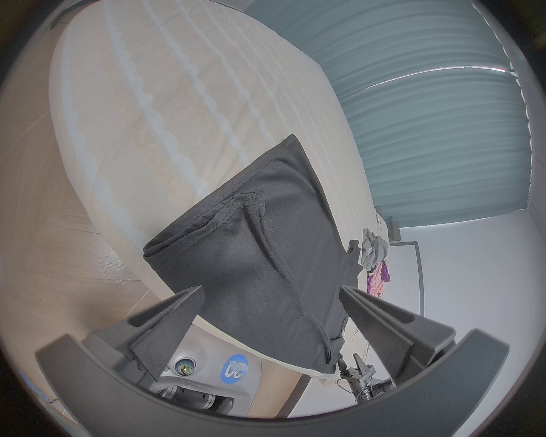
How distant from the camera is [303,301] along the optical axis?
0.238 m

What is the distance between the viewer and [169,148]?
0.388ft

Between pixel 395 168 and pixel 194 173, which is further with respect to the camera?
pixel 395 168

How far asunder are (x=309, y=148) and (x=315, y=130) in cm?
9.9

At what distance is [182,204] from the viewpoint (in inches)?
5.01

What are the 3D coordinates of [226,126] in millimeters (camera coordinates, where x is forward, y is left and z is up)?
(166, 59, 118)

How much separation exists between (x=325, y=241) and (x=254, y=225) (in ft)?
0.672

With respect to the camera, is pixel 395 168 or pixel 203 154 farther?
pixel 395 168

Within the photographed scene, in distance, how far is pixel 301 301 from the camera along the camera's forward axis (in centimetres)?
23.5

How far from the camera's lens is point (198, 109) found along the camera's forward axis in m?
0.138

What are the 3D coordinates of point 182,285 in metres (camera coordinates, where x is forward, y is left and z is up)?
(0.114, 0.081, -0.060)

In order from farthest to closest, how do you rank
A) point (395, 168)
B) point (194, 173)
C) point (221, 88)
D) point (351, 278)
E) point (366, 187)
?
point (395, 168)
point (366, 187)
point (351, 278)
point (221, 88)
point (194, 173)

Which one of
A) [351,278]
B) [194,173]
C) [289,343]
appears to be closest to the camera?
[194,173]

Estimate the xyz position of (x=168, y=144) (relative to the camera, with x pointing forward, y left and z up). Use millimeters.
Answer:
(117, 102, 72)

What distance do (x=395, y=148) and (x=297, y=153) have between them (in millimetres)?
1594

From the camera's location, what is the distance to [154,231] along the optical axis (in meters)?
0.108

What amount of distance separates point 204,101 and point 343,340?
0.689 metres

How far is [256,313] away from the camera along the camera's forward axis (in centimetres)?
16.7

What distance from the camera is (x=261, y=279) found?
17.9 centimetres

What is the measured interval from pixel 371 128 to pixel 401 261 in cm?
140.7

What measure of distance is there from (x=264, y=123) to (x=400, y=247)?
1.926 meters

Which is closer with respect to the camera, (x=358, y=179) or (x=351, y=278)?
(x=351, y=278)

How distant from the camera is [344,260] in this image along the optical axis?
41.5cm
